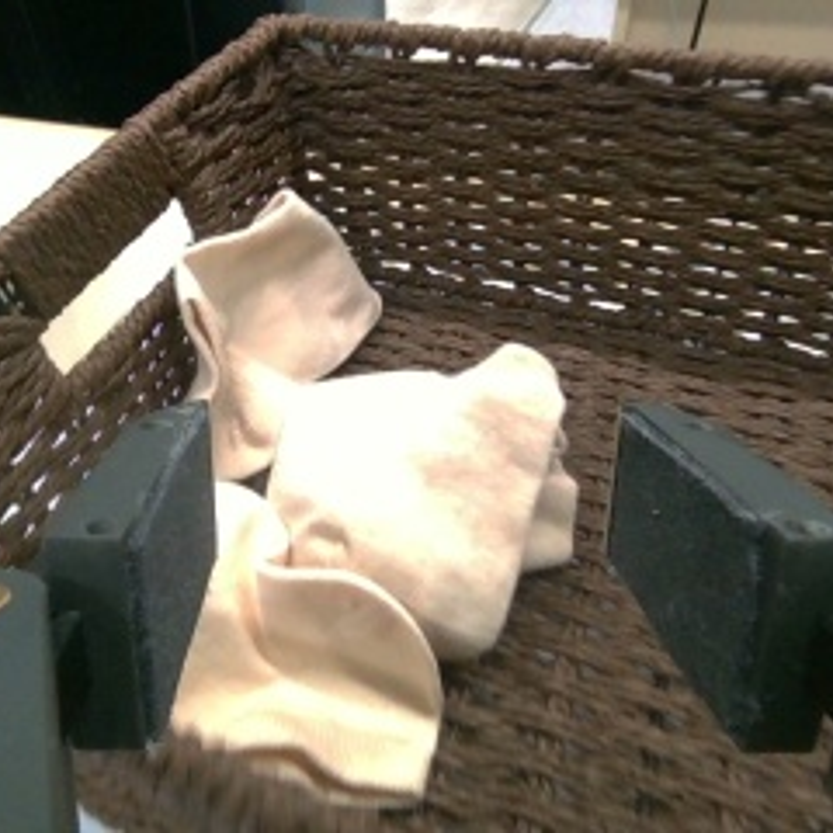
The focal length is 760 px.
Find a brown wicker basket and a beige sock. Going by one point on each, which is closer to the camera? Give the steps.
Brown wicker basket: pixel (775, 237), depth ≈ 27.5 cm
Beige sock: pixel (421, 494), depth ≈ 21.5 cm
Comparison: 21.5 < 27.5
Answer: beige sock
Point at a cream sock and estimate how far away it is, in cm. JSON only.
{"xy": [310, 678], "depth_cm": 20.9}
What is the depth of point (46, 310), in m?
0.212
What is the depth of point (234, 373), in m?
0.283
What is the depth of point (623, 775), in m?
0.200
